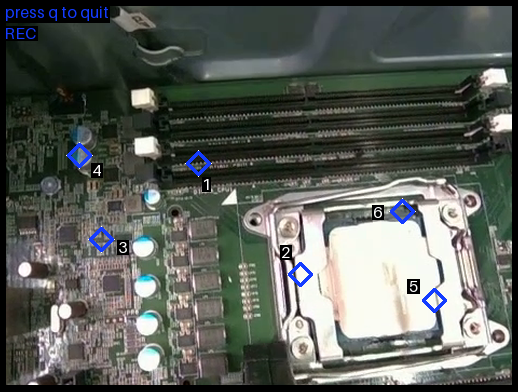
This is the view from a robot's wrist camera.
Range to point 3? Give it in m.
0.168 m.
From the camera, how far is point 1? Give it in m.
0.179 m.
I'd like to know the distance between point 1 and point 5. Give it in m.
0.110 m.
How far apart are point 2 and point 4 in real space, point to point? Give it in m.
0.099 m.
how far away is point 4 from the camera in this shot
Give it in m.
0.166 m.
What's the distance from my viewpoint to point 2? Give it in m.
0.169 m.
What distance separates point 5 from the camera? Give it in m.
0.172 m.
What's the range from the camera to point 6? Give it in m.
0.180 m.
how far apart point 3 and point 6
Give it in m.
0.123 m.
